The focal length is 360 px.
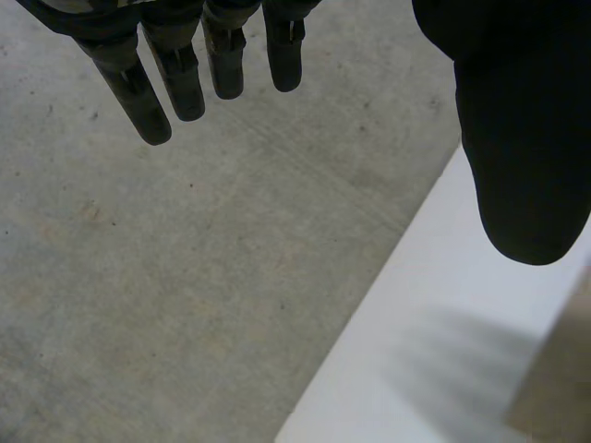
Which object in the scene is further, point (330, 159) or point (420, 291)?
point (330, 159)

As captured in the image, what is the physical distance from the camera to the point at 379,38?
0.60 meters

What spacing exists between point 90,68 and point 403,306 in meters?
0.55

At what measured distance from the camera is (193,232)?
540mm

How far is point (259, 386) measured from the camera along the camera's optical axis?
0.54 m

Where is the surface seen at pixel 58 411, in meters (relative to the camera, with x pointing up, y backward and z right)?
(-0.260, -0.500, -0.331)

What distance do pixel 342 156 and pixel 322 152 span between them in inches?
1.27

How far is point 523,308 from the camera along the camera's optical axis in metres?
0.28

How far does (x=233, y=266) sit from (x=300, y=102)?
278mm

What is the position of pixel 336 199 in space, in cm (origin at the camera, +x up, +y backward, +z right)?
(3.9, -57.7, 6.4)

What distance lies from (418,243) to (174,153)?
38.2cm

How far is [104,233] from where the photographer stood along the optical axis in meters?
0.52

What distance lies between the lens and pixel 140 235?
1.733 ft

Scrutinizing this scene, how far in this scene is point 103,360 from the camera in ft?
1.68

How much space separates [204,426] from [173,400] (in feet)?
0.20

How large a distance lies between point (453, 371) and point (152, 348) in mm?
411

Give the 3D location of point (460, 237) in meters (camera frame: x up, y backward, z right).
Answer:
(-0.015, -0.423, 0.192)

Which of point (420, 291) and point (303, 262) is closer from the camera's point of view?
point (420, 291)

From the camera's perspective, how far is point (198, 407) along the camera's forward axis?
52.8 centimetres

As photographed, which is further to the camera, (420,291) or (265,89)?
(265,89)

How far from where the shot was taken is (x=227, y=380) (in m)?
0.54
